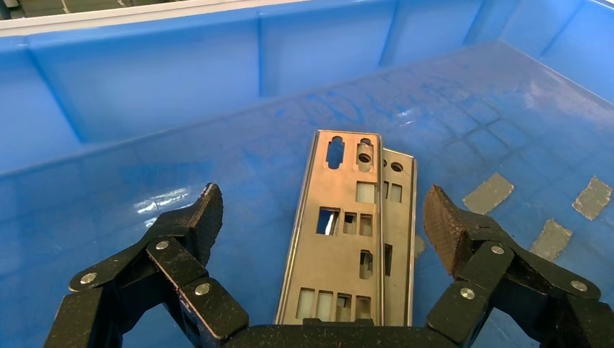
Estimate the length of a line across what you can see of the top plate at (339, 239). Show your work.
Physical size ≈ 5.2 cm
Edges: (295, 227), (380, 227)
Size in the image = 380 - 295 = 85 px
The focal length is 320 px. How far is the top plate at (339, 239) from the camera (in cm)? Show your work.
Depth = focal length · physical size / size in the image = 320 · 5.2 / 85 = 19.6 cm
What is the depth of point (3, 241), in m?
0.185
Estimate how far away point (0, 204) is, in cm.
20.2
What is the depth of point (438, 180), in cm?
24.6
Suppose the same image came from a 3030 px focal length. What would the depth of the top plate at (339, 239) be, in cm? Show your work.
Depth = focal length · physical size / size in the image = 3030 · 5.2 / 85 = 185.4 cm
